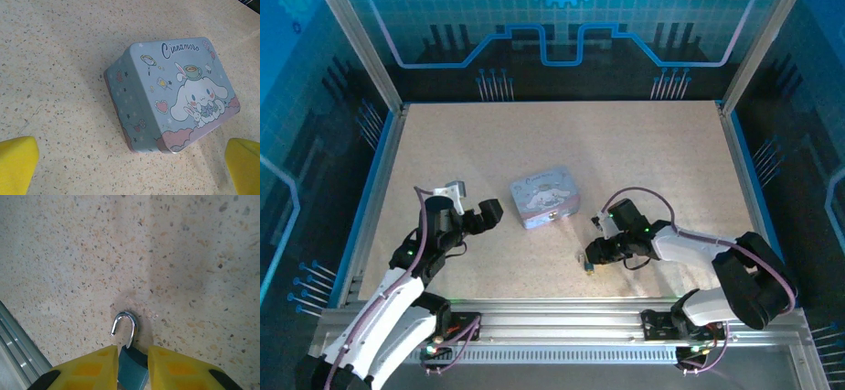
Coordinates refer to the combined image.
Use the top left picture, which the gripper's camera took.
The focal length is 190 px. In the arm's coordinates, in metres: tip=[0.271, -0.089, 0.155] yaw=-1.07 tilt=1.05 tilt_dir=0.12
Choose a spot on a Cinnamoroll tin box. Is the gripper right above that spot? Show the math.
Cinnamoroll tin box: pixel (173, 97)
Spot straight below the gripper: (59, 159)
Error right in the picture ~ 0.100 m
Error up in the picture ~ 0.067 m
Picture right, in the arm's axes = (cos(yaw), sin(yaw)) = (cos(-1.07), sin(-1.07)) = (0.480, -0.877)
Picture up, in the arm's axes = (-sin(yaw), cos(yaw)) = (0.877, 0.480)
Move = error right * picture right + error up * picture up = 0.100 * (0.480, -0.877) + 0.067 * (0.877, 0.480) = (0.107, -0.056) m
Goal = tip + move = (0.271, -0.089) + (0.107, -0.056) = (0.378, -0.145) m
Length of the move = sqrt(0.107**2 + (-0.056)**2) = 0.121 m
Lined up (within 0.02 m)? 0.121 >= 0.02, so no
